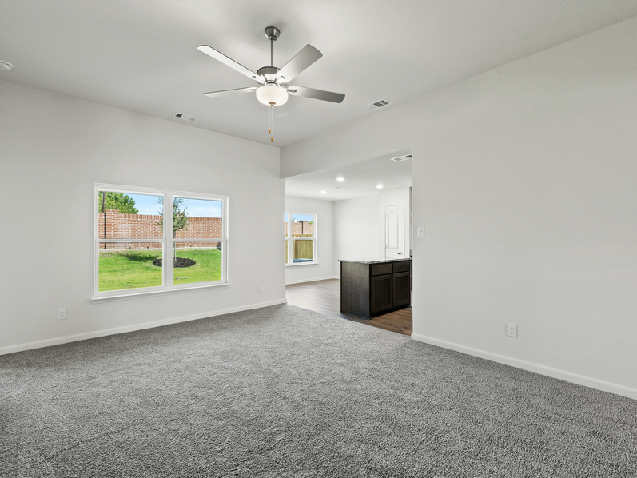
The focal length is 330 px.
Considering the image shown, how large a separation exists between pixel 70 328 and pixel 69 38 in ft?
9.79

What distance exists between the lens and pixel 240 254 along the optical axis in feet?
17.7

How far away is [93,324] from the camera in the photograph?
4.08 meters

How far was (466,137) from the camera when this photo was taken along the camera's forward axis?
129 inches

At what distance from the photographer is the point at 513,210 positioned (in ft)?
9.70

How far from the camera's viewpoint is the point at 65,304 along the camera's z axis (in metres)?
3.90

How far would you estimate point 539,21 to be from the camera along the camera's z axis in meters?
2.40

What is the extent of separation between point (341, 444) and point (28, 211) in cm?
395

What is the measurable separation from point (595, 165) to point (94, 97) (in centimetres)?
503

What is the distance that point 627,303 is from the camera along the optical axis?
7.71 feet

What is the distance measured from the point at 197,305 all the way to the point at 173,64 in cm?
318

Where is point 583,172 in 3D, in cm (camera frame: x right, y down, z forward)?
(211, -53, 253)

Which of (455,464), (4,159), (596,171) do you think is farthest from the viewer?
(4,159)

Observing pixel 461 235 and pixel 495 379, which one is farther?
pixel 461 235

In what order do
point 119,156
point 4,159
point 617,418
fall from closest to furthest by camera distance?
1. point 617,418
2. point 4,159
3. point 119,156

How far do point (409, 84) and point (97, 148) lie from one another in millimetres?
3689

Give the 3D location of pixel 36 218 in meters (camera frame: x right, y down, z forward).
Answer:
(-3.01, -0.22, 3.74)

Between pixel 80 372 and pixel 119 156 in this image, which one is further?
pixel 119 156

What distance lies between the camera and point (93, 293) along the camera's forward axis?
4094mm

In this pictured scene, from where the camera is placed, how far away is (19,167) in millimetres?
3642

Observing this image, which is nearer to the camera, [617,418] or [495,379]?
[617,418]

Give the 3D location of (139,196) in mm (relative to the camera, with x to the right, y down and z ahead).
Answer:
(-2362, -567, 4551)

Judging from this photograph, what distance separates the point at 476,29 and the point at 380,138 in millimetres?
1705
